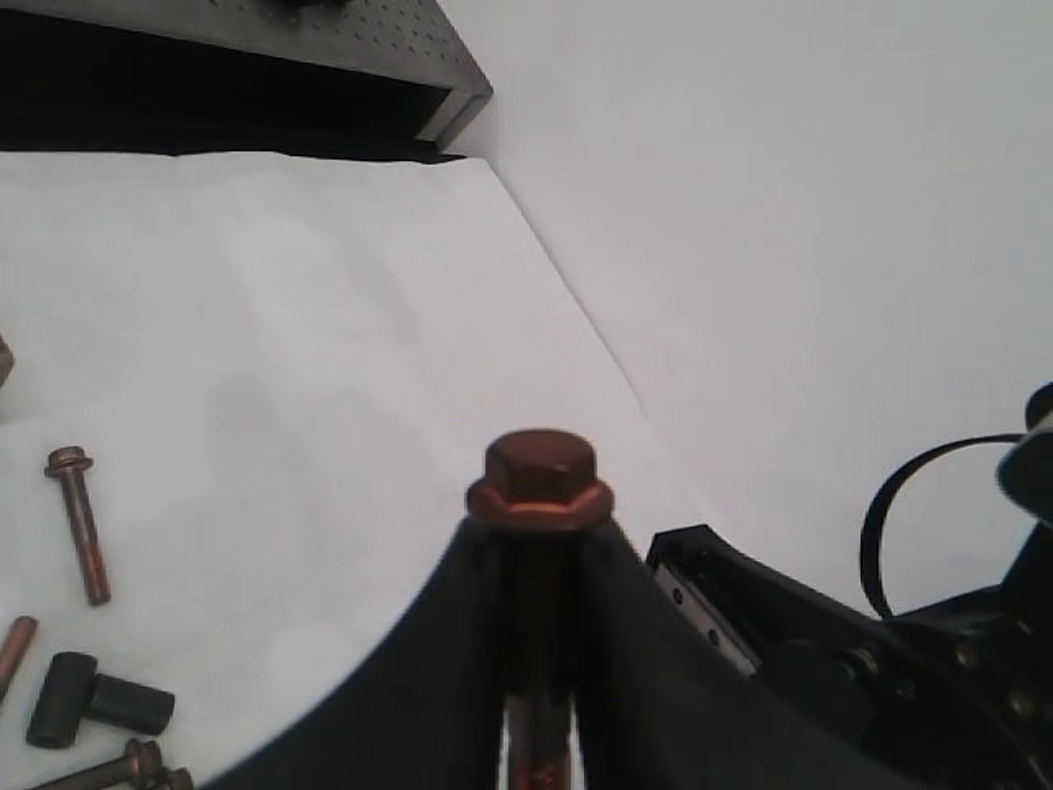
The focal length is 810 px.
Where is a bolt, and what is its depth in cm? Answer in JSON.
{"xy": [68, 464], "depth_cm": 36.8}
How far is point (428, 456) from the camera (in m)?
0.545
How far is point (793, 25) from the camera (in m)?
0.632
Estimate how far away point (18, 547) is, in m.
0.349
